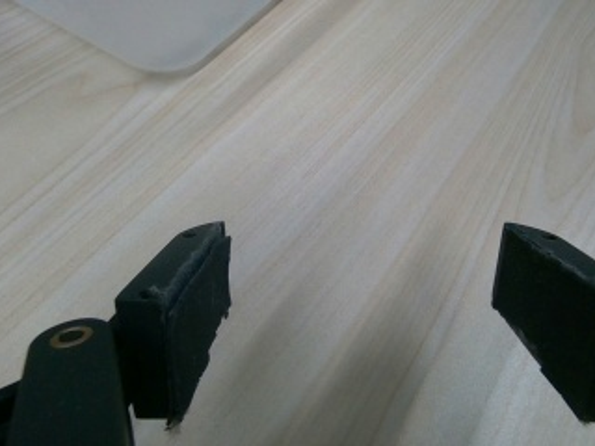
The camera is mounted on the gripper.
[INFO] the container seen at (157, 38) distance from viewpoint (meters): 0.188
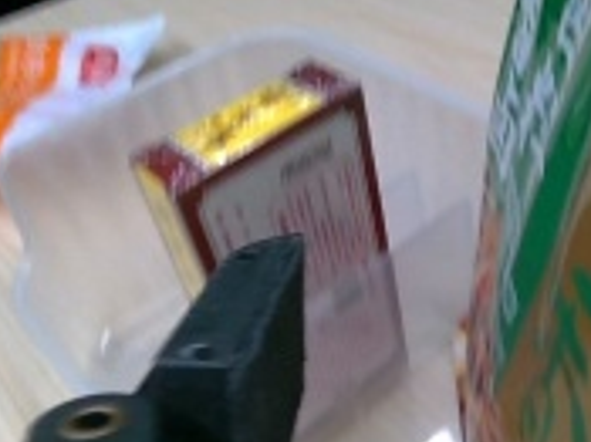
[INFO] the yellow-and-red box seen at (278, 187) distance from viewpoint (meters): 0.196
